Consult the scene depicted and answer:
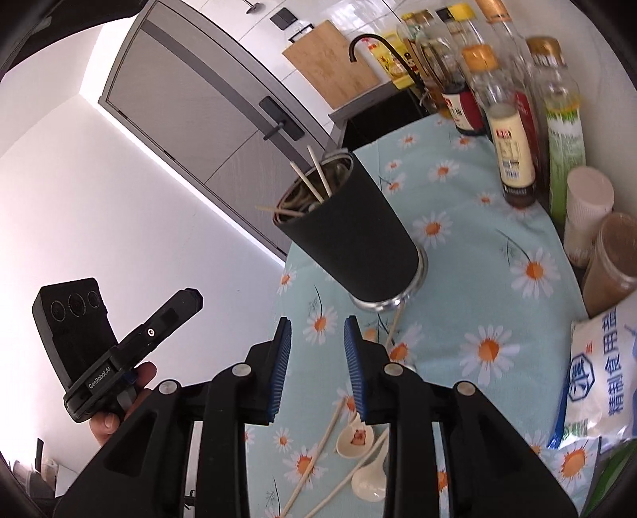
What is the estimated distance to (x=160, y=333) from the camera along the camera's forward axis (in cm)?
13.9

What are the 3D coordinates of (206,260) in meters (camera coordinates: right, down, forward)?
(-0.720, -0.029, 1.503)

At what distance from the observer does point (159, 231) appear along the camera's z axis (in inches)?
50.12

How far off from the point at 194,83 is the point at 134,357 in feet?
4.47

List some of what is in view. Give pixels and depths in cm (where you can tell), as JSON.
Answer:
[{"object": "black utensil holder", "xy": [350, 239], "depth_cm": 22.3}, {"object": "salt bag", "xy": [601, 383]}]

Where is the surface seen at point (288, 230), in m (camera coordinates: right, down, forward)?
(-0.026, -0.033, 0.229)

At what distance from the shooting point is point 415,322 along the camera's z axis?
25.7 centimetres

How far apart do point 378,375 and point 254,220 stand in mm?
1696

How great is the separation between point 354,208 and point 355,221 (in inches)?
0.50

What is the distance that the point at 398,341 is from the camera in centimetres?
25.7

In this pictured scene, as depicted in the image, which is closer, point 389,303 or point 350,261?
point 350,261

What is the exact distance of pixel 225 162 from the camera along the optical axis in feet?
4.31

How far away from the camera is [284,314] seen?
421mm

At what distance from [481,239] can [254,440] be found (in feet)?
1.37

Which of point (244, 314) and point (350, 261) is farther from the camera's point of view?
point (244, 314)

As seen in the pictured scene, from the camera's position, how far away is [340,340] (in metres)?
0.31

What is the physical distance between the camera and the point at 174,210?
1.38 metres

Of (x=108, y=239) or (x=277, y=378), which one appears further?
(x=108, y=239)
